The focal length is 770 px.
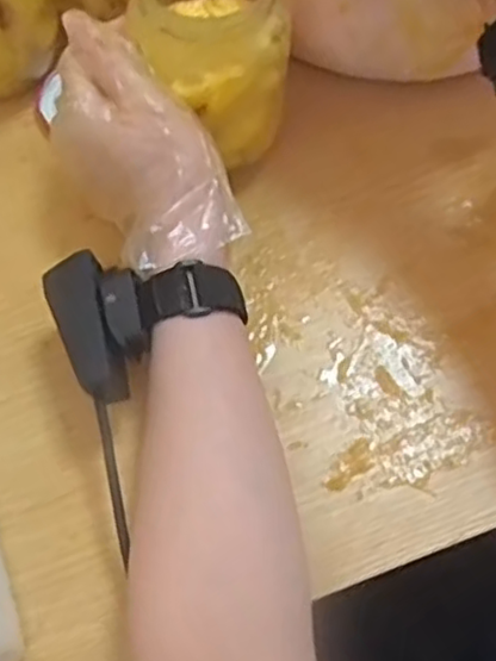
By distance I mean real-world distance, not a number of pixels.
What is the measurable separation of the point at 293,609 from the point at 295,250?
0.205 m

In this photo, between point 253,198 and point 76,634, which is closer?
point 76,634

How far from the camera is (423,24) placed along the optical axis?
38.9 cm

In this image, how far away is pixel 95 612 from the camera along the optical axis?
14.11 inches

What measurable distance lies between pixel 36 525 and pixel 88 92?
0.706ft

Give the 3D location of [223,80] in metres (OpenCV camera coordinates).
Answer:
(-0.012, -0.123, 0.385)

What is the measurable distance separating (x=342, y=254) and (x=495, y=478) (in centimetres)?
14.6

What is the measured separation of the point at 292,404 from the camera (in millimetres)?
399

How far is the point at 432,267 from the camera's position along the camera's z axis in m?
0.440

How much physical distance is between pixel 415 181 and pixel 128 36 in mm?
184

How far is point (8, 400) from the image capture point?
39.8 cm

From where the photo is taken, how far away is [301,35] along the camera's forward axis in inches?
17.73

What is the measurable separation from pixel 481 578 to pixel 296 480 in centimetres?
21.2

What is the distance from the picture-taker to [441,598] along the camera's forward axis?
506 mm

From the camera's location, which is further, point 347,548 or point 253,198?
point 253,198

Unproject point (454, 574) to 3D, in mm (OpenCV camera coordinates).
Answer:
(139, 165, 520)

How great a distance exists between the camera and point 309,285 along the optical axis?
1.412ft

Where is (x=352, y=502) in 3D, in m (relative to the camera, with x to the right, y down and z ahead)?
(0.051, 0.084, 0.378)

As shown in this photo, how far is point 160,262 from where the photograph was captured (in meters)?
0.364

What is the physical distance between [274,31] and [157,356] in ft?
0.561
